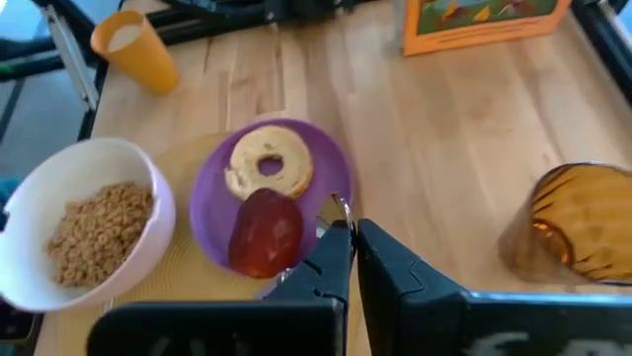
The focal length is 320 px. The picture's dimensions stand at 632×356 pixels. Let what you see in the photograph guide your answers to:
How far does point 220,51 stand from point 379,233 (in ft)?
1.697

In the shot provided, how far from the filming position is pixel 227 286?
0.360 meters

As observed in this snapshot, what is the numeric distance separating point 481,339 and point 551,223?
0.343 m

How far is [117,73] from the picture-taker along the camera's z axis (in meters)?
0.545

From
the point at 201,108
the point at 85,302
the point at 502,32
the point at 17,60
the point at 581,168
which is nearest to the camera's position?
the point at 581,168

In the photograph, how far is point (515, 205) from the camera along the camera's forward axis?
0.342 meters

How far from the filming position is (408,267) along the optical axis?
0.231 ft

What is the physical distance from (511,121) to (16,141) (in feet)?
2.427

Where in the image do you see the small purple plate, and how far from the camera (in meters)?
(212, 202), 0.393 meters

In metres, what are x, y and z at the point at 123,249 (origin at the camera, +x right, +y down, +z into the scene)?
(-0.222, 0.079, 0.354)

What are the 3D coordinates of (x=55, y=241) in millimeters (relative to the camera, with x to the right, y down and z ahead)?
(-305, 72, 361)

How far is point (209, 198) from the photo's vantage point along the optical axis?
39.3 cm

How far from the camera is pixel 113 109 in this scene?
0.510m

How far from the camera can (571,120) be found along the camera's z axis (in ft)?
1.213

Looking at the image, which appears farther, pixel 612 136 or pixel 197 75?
pixel 197 75

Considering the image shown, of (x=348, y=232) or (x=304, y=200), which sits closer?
(x=348, y=232)

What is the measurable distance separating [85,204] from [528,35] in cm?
60.5

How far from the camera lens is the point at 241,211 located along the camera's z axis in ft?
1.030
